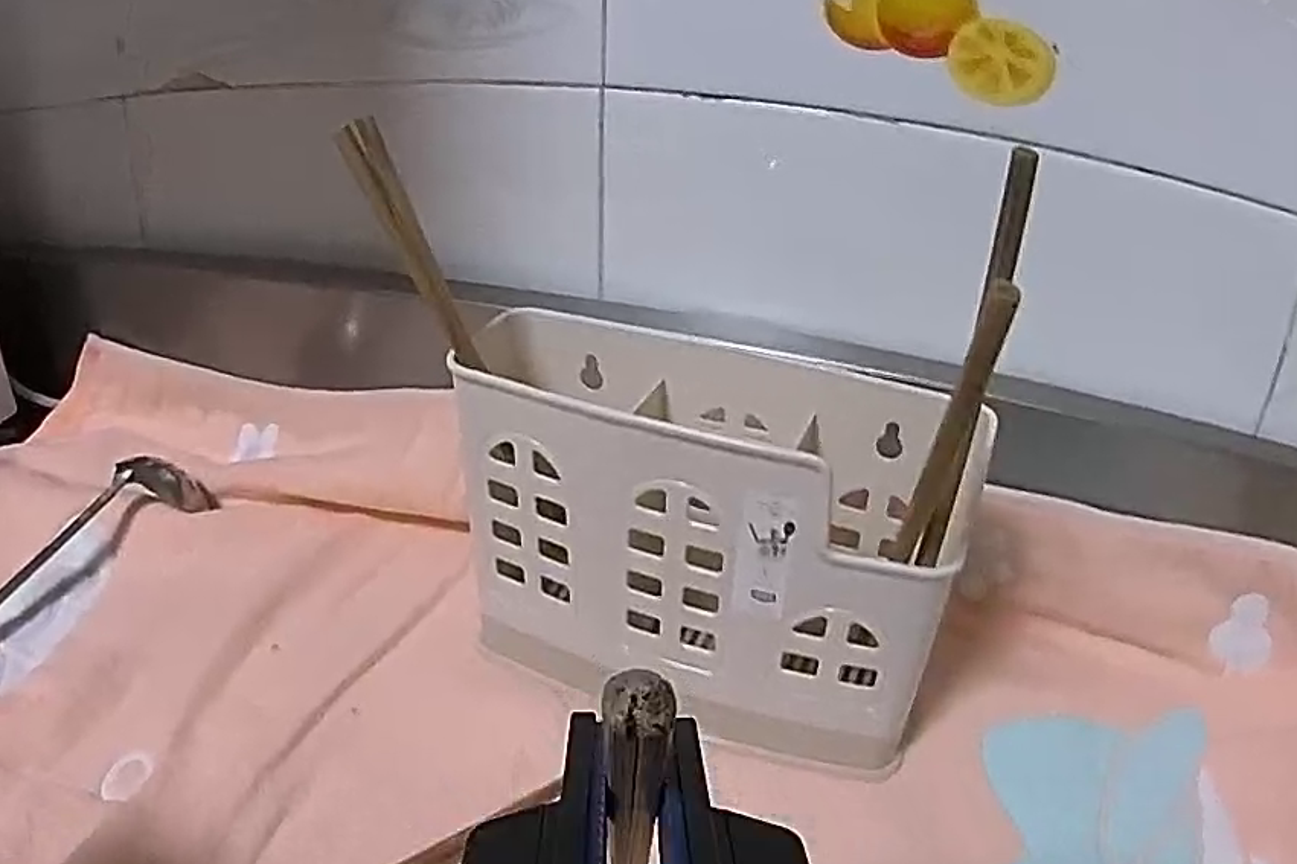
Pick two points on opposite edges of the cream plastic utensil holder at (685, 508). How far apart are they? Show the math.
Actual size ≈ 18.6 cm
Edges: (465, 473), (948, 594)
Size in pixels = sqrt((948 - 465)^2 + (594 - 473)^2) = 498 px
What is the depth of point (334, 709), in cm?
38.1
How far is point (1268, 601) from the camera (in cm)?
36.7
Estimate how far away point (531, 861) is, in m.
0.090
